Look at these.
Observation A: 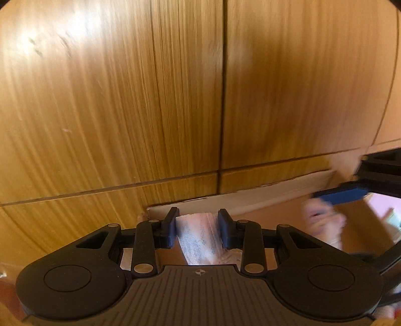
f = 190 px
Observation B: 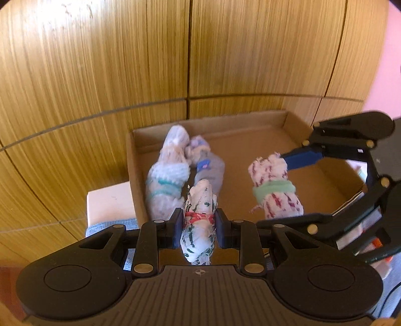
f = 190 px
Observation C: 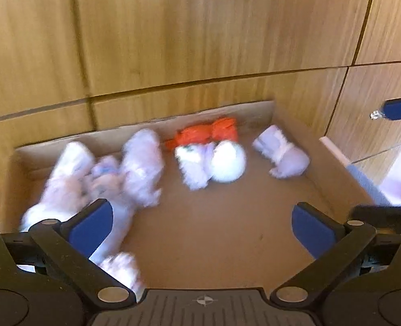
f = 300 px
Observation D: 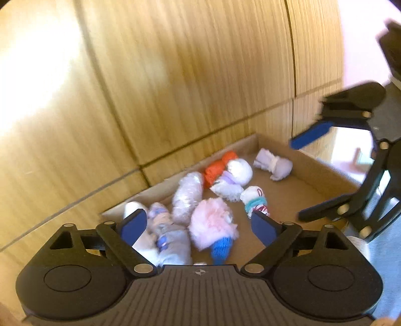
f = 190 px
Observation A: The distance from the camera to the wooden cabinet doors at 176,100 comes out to 18.9 cm.
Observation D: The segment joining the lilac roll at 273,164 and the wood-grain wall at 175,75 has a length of 19.8 cm.
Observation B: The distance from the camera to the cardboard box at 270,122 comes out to 35.6 cm.
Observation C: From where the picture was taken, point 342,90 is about 43.3 cm away.
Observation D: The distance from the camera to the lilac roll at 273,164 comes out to 28.5 cm.
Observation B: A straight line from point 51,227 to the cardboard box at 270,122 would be 56.3 cm long.
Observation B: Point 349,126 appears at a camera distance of 12.8 cm.
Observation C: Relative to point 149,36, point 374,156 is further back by 34.3 cm.
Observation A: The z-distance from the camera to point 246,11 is 13.7 cm.
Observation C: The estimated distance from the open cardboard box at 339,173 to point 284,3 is 19.7 cm.
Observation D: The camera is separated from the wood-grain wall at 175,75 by 23.3 cm.
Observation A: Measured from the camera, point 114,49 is 13.8 cm away.
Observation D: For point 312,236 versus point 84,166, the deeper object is point 84,166.
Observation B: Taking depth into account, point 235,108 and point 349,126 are 21.4 cm apart.
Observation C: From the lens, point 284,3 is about 30.2 cm away.
